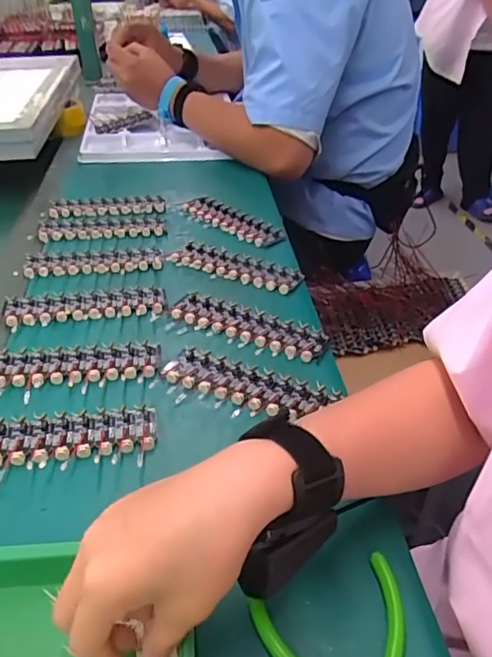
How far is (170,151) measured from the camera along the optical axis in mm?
914

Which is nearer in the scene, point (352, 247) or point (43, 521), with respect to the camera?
point (43, 521)

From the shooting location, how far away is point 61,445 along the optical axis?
399 millimetres

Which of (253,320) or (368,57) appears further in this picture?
(368,57)

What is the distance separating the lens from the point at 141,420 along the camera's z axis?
1.380ft

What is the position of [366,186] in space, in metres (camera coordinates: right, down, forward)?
(0.221, -0.258, 0.998)

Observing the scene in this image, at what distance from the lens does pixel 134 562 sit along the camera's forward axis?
234 millimetres

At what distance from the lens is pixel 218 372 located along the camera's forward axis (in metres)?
0.470

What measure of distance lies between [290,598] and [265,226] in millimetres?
483

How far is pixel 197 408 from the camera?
1.444ft

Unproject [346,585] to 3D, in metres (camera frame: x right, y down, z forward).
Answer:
(0.061, 0.157, 0.314)

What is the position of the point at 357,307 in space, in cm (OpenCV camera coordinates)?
(19.3, -3.5, 93.0)

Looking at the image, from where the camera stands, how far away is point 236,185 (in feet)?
2.803

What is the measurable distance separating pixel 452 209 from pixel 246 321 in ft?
7.083

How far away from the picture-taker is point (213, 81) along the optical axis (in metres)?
1.139

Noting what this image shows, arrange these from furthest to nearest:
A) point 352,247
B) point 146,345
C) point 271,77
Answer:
1. point 352,247
2. point 271,77
3. point 146,345

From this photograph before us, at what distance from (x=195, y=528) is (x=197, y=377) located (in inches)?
8.88

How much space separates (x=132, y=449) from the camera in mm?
397

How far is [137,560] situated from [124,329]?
30.8 centimetres

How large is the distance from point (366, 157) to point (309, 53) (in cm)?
25.0

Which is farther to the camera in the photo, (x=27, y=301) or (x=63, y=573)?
(x=27, y=301)

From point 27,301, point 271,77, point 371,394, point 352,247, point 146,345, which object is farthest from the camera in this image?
point 352,247

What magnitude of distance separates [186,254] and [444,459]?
398 millimetres
